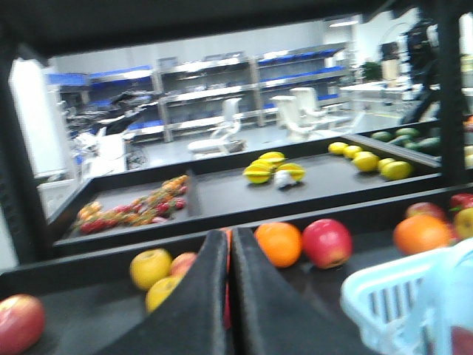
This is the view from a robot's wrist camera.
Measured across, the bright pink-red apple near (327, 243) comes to 9 cm.
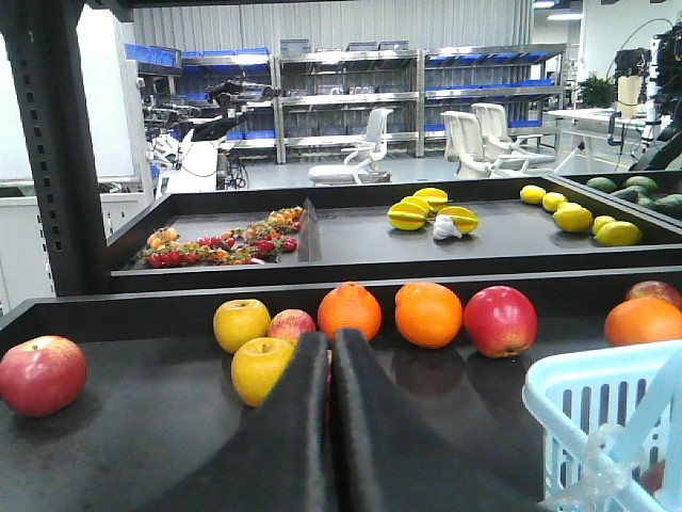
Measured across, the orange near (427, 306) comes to 9 cm.
